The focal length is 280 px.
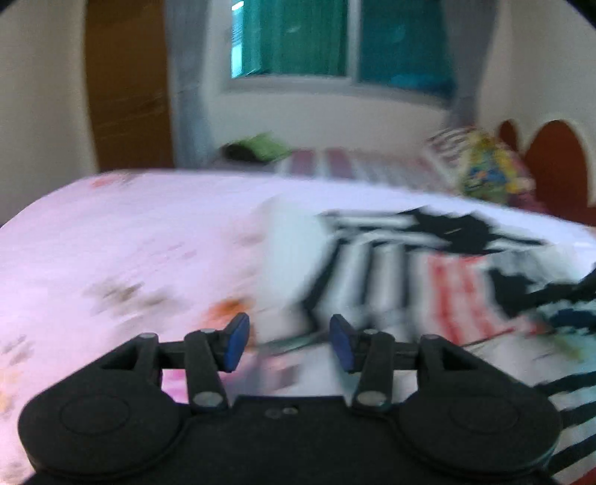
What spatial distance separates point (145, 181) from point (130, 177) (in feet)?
0.200

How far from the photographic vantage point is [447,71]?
142.3 cm

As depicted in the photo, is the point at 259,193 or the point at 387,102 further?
the point at 387,102

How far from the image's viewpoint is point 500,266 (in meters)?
0.269

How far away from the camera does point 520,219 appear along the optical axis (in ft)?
1.357

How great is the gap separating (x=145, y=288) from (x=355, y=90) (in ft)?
5.941

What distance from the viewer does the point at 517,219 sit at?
16.40 inches

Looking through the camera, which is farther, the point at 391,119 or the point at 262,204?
the point at 391,119

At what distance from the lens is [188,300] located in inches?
9.13

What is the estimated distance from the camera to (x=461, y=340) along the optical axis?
0.188 meters

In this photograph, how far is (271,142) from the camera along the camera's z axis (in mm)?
1508

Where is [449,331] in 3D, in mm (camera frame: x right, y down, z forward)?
(130, 64, 196)

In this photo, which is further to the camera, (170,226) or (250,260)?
(170,226)

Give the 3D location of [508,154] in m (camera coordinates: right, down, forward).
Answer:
(1.154, -0.521, 1.066)

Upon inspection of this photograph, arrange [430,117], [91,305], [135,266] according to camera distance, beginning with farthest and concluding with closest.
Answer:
[430,117] > [135,266] > [91,305]

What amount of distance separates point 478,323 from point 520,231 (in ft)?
0.925

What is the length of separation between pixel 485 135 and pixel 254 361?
5.393 ft

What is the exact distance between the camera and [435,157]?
145.5 cm

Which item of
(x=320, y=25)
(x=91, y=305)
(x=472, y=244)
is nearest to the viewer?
(x=91, y=305)

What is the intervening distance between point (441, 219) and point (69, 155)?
2454 mm

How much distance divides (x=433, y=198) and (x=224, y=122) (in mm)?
1622

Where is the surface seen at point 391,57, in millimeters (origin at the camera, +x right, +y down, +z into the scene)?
(673, -1305, 1431)

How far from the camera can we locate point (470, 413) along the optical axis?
0.047 metres
